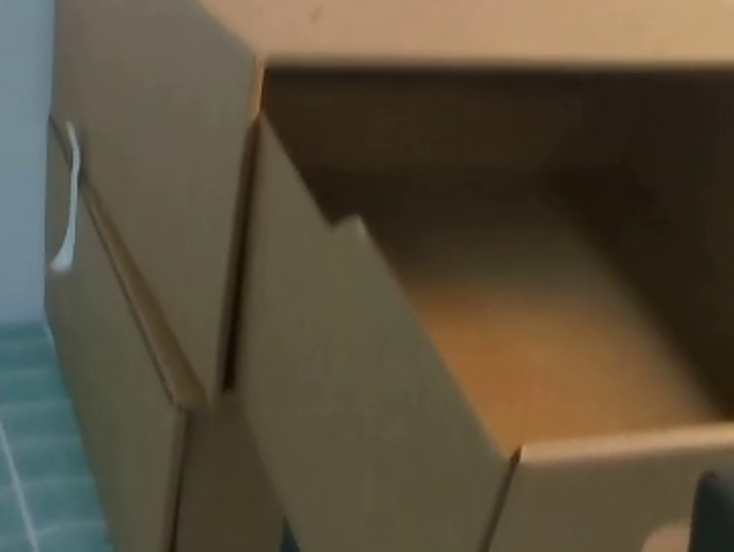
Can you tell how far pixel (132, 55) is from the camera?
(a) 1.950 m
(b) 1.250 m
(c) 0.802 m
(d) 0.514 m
(d)

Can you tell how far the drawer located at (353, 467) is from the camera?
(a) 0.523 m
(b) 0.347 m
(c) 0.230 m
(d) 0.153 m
(b)

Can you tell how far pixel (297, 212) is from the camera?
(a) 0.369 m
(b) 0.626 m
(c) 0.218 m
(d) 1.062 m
(a)

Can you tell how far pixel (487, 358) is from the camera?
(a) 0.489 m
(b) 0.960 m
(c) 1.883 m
(a)

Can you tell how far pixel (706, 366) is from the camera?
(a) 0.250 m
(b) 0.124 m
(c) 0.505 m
(c)

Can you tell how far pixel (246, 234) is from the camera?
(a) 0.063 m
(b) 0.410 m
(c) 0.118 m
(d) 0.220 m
(b)

